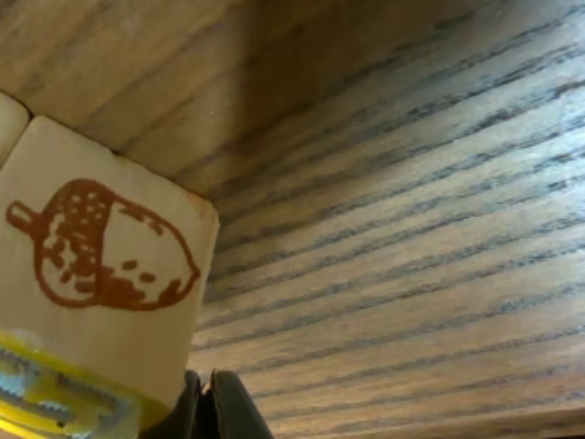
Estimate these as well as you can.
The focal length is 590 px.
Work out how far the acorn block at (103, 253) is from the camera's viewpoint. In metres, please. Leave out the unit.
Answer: 0.073
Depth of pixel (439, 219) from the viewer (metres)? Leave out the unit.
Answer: 0.082
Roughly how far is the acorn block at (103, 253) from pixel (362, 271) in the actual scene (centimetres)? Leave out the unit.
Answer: 4.0
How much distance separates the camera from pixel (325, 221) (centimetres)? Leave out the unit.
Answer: 8.5
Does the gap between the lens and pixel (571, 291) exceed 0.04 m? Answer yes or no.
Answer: yes
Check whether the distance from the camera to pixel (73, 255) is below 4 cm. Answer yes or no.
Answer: no
